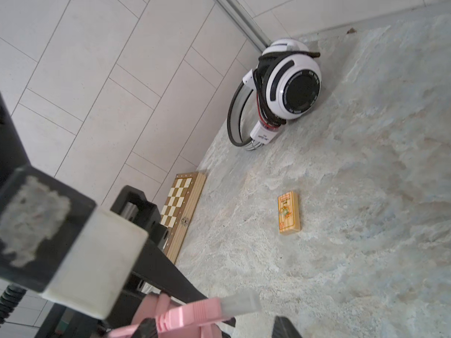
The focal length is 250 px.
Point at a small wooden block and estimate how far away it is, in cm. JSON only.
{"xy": [288, 201], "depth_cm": 38.2}
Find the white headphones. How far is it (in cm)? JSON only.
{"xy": [283, 80], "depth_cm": 39.8}
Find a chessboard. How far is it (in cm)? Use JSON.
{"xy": [185, 190], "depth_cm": 63.9}
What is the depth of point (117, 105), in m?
0.646
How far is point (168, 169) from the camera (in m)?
0.748
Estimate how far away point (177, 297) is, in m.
0.157
